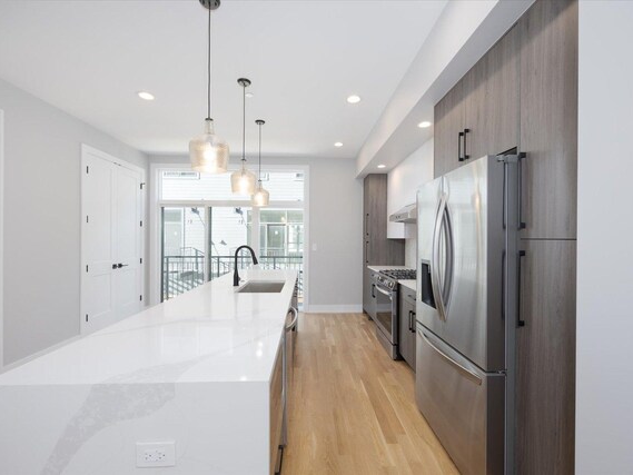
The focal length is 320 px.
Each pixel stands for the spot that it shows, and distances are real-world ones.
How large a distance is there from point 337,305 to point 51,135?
459cm

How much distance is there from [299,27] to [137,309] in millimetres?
4965

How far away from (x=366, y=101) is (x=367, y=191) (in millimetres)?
2141

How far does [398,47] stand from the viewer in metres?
2.38

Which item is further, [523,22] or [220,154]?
[220,154]

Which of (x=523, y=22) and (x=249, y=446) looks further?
(x=523, y=22)

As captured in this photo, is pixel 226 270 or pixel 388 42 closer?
pixel 388 42

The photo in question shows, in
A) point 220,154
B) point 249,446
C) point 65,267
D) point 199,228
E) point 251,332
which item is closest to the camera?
point 249,446

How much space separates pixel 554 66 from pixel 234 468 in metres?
1.84

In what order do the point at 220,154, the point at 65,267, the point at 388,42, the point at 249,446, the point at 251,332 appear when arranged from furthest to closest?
1. the point at 65,267
2. the point at 388,42
3. the point at 220,154
4. the point at 251,332
5. the point at 249,446

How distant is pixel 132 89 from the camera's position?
3117 mm

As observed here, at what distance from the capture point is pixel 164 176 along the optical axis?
582 cm

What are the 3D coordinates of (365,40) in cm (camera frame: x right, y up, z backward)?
(35, 142, -231)

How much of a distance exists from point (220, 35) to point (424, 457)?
3070 mm

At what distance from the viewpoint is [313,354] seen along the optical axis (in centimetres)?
363

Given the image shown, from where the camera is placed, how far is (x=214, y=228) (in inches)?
229

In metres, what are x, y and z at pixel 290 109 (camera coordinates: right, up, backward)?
(-0.29, 1.43, -3.57)

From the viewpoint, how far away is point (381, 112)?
3.67m

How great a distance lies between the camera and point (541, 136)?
4.48ft

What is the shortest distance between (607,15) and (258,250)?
17.5ft

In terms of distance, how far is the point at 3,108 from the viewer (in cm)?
295

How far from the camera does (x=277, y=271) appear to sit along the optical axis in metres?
3.93

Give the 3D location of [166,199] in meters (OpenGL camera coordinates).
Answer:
(-2.70, 0.68, -5.76)
